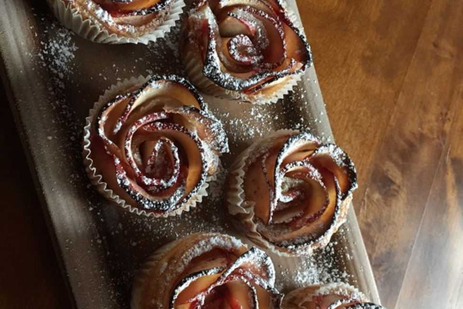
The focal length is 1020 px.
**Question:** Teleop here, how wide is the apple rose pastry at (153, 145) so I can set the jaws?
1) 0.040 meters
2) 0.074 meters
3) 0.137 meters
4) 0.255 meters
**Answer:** 2)

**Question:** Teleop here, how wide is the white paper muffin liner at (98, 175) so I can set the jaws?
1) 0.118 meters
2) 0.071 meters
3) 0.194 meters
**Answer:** 2)

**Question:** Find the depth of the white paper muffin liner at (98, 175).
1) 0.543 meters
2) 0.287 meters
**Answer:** 1)

